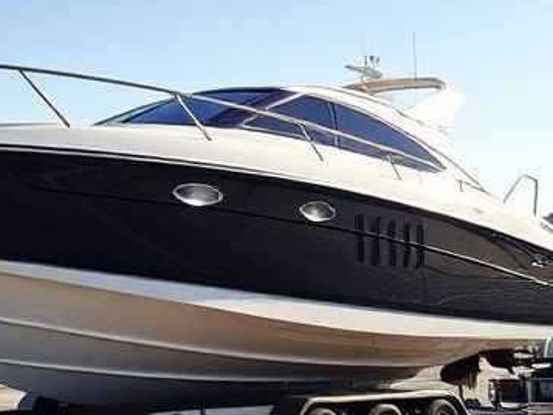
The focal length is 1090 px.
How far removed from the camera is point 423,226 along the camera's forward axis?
1046 cm

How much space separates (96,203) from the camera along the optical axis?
7939 millimetres

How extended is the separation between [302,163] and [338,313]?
1369 mm

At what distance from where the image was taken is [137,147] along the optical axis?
810 cm

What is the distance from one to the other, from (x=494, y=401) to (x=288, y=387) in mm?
4668

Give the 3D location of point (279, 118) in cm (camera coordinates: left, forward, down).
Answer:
(-2, 931, -75)

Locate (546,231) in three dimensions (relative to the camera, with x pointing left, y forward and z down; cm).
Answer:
(-314, 1312, 28)

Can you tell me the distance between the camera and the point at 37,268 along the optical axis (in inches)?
307

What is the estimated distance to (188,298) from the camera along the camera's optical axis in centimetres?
840

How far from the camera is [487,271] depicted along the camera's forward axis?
11.6 m

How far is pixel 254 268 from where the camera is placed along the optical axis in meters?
8.82

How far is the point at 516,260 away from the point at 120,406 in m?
4.98

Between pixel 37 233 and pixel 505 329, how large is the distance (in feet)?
20.3

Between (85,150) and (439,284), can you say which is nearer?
(85,150)

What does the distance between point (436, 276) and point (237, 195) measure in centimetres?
288

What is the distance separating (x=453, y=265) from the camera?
11.0 metres

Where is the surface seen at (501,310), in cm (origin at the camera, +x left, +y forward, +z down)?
(-240, 1202, 111)

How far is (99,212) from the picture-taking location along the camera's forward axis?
26.1 feet

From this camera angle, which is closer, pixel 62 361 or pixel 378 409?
pixel 62 361

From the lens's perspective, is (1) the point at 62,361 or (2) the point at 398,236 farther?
(2) the point at 398,236

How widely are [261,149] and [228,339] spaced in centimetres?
159
